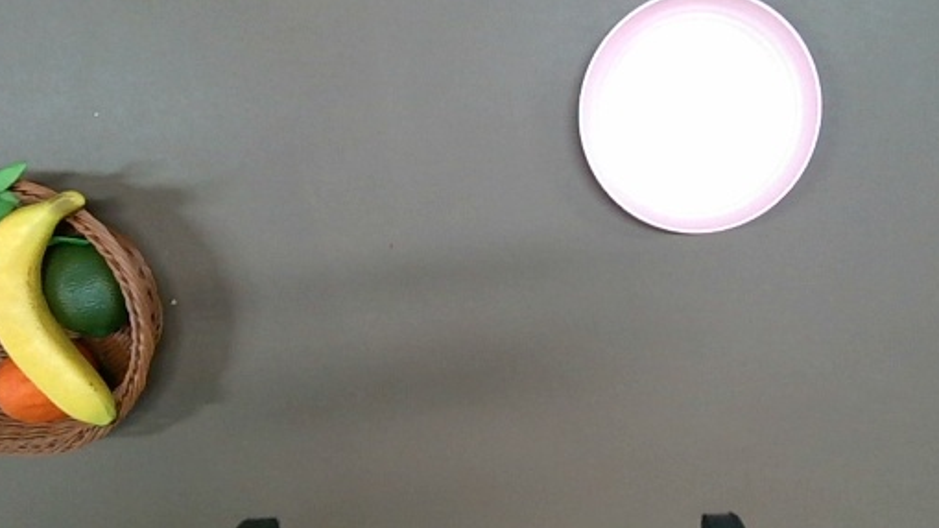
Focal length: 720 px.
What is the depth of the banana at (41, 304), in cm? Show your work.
Physical span ≈ 16.0 cm
Opposite edges: (26, 206), (56, 403)
Span in the image = √((56 − 26)² + (403 − 206)²) = 199 px
Depth = focal length × physical span ÷ span in the image = 720 × 16.0 ÷ 199 = 57.9 cm
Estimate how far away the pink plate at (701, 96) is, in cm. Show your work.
Physical span ≈ 19.6 cm
Opposite edges: (580, 109), (820, 109)
Span in the image = 820 − 580 = 240 px
Depth = focal length × physical span ÷ span in the image = 720 × 19.6 ÷ 240 = 58.8 cm
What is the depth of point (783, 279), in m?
0.63
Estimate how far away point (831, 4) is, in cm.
58.1
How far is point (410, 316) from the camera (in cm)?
65.1
